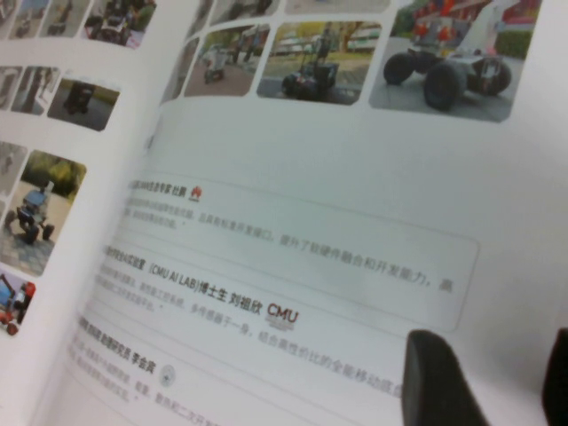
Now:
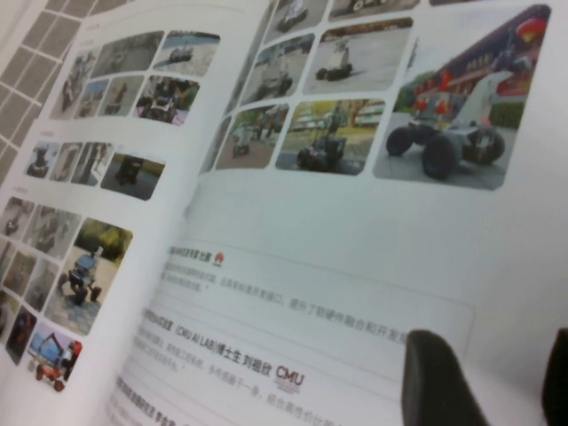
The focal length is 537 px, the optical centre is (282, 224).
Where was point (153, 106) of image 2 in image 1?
[104, 26]
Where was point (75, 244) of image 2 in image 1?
[22, 179]
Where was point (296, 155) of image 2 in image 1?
[281, 82]
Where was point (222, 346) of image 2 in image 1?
[205, 284]
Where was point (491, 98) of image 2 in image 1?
[497, 25]
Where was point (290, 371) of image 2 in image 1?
[283, 308]
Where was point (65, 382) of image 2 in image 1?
[18, 325]
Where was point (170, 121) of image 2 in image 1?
[124, 43]
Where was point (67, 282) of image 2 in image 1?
[16, 220]
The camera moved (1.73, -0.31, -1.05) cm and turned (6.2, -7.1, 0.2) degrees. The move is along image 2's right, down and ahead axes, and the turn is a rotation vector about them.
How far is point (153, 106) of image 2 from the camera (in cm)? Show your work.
In image 1: (104, 26)
Lens distortion: small
Corrected for the turn = (104, 26) rotated by (-6.2, 7.1, -0.2) degrees = (179, 95)
Shift in x = 179 − 153 = 26 px
Pixels from centre = 179 − 282 = -103 px
Depth = (focal length × move right − pixels from centre × move ahead) / shift = (537 × 1.73 − (-103) × (-1.05)) / 26 = (929.01 − 108.15) / 26 = 820.86 / 26 = 31.6 cm
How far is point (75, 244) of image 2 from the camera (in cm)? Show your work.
In image 1: (22, 179)
Lens distortion: small
Corrected for the turn = (22, 179) rotated by (-6.2, 7.1, -0.2) degrees = (100, 239)
Shift in x = 100 − 75 = 25 px
Pixels from centre = 100 − 282 = -182 px
Depth = (focal length × move right − pixels from centre × move ahead) / shift = (537 × 1.73 − (-182) × (-1.05)) / 25 = (929.01 − 191.1) / 25 = 737.91 / 25 = 29.5 cm
